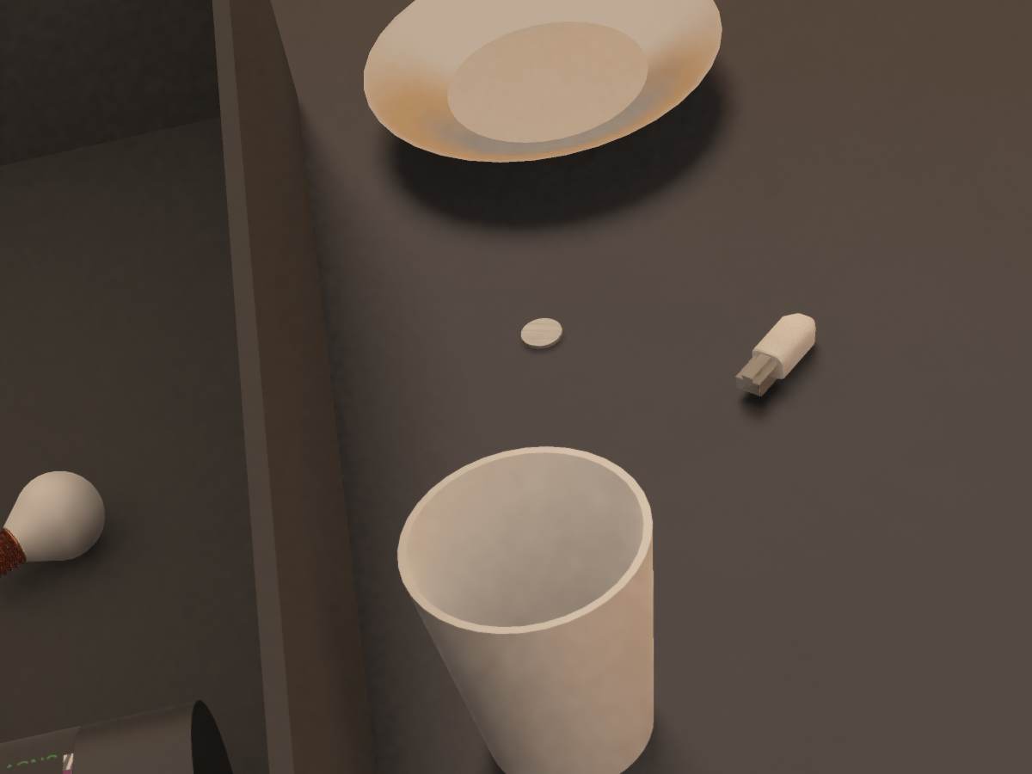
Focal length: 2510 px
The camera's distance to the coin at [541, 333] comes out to 1083 millimetres.
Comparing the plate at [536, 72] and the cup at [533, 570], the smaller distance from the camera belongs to the cup.
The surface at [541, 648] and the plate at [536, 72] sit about 463 millimetres from each other.
